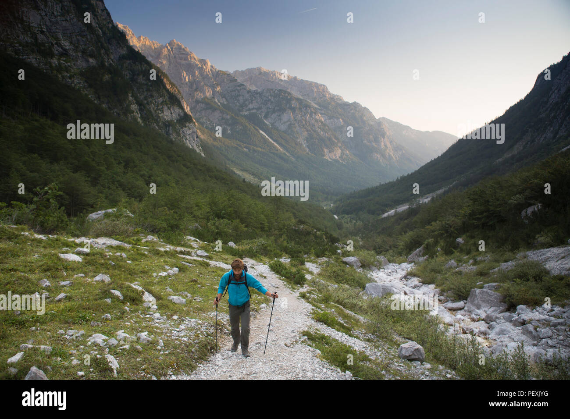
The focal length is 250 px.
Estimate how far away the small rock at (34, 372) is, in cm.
396.1
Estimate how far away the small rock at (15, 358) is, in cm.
428.1
